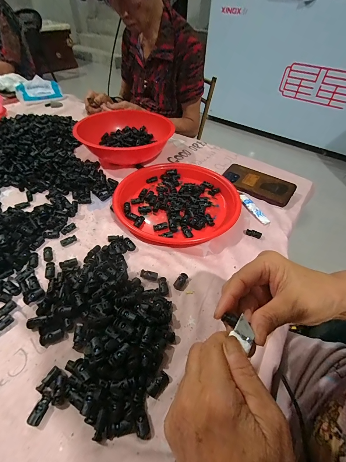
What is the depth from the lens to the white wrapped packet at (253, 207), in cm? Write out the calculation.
Edges: (240, 193), (267, 224)
Actual size across the line of sight ≈ 8.9 cm
Apparent size = √((267 - 240)² + (224 - 193)²) = 41 px
Focal length ≈ 230 px
Depth = focal length × actual size / apparent size = 230 × 8.9 / 41 = 49.9 cm
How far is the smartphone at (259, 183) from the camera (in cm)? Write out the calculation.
Edges: (223, 173), (291, 197)
Actual size across the line of sight ≈ 17.2 cm
Apparent size = √((291 - 223)² + (197 - 173)²) = 72 px
Depth = focal length × actual size / apparent size = 230 × 17.2 / 72 = 54.9 cm
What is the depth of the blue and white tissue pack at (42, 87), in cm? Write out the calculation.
Edges: (15, 92), (60, 87)
Actual size across the line of sight ≈ 18.1 cm
Apparent size = √((60 - 15)² + (92 - 87)²) = 45 px
Depth = focal length × actual size / apparent size = 230 × 18.1 / 45 = 92.5 cm
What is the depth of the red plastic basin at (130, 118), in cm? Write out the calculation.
Edges: (72, 132), (174, 132)
Actual size across the line of sight ≈ 27.9 cm
Apparent size = 174 - 72 = 102 px
Depth = focal length × actual size / apparent size = 230 × 27.9 / 102 = 62.9 cm
